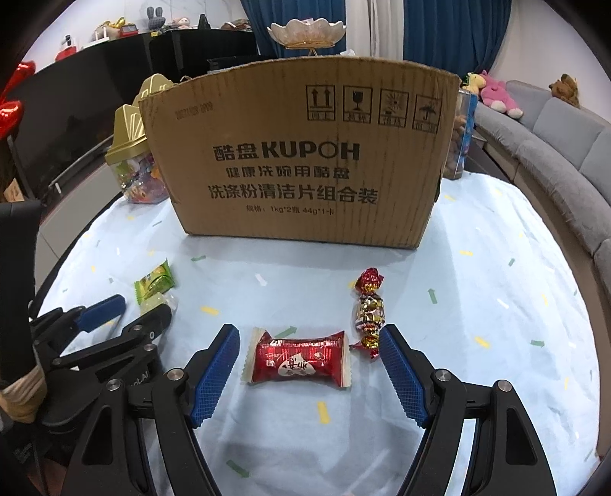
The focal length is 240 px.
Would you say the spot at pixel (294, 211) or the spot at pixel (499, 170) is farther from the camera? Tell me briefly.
It's the spot at pixel (499, 170).
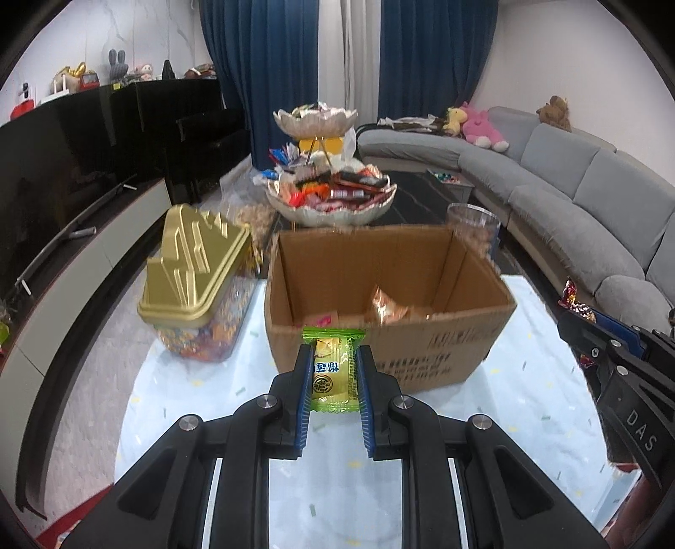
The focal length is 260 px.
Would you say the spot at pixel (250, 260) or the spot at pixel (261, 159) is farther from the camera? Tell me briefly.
It's the spot at pixel (261, 159).
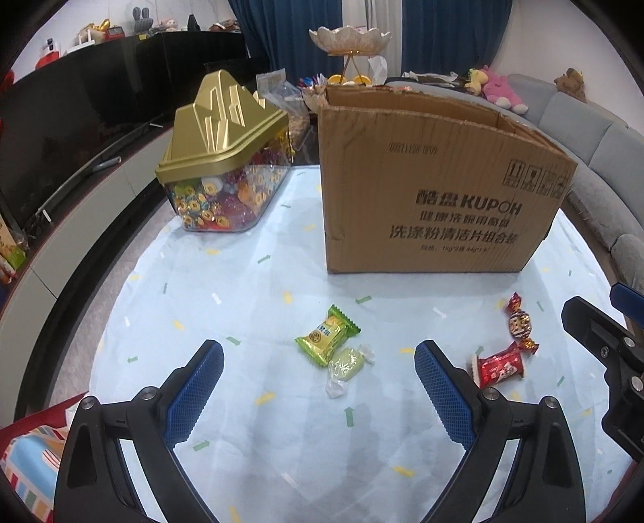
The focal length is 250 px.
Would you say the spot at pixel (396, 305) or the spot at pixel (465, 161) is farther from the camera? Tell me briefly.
It's the spot at pixel (396, 305).
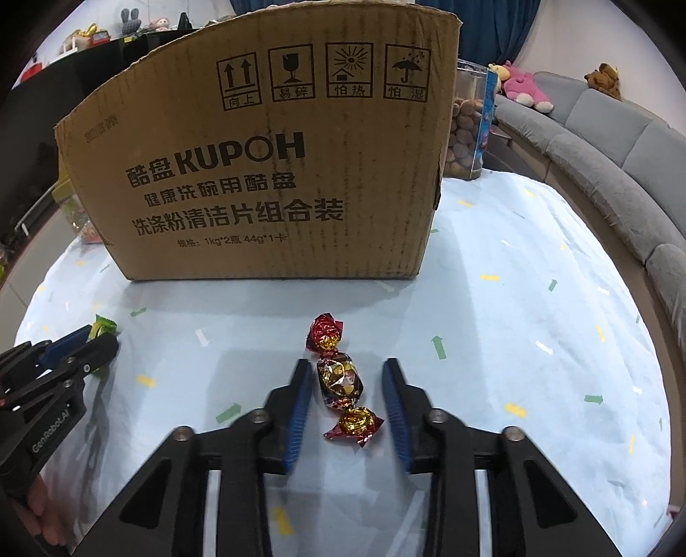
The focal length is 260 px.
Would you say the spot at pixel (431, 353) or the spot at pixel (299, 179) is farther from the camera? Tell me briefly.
It's the spot at pixel (431, 353).
